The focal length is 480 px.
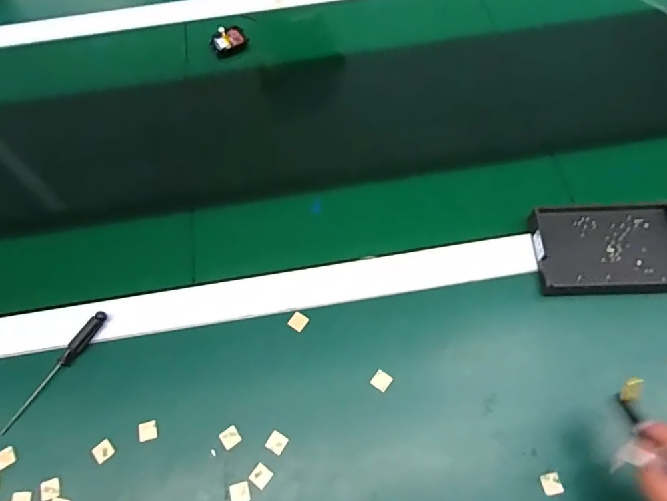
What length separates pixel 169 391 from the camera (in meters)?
0.445

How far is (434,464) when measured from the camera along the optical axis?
0.405 metres

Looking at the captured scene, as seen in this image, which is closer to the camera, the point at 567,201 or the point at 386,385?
the point at 386,385

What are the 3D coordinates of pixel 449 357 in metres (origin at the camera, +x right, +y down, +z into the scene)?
(0.109, 0.101, 0.450)

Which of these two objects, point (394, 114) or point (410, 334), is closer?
point (410, 334)

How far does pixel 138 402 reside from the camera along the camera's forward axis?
440 mm

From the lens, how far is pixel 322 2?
700 mm

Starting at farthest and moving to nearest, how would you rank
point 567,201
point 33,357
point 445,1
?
point 445,1 > point 567,201 > point 33,357

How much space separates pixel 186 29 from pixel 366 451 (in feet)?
1.911

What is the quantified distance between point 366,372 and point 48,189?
57.0 centimetres

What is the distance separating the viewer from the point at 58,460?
42.3 cm

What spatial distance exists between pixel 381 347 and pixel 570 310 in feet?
0.613

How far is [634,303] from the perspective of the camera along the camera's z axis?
18.21 inches

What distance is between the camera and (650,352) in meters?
0.446

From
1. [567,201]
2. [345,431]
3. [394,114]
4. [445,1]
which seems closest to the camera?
[345,431]

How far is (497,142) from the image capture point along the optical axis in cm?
62.3

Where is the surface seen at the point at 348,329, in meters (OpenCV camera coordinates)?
(0.014, 0.077, 0.465)

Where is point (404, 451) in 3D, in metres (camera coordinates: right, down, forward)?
(0.062, 0.174, 0.412)

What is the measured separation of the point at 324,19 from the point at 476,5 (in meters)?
0.223

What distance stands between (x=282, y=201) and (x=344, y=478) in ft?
0.951

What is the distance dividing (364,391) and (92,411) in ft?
0.817

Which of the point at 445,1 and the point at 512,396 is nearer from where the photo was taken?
the point at 512,396

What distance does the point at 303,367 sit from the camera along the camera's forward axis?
44.9 cm
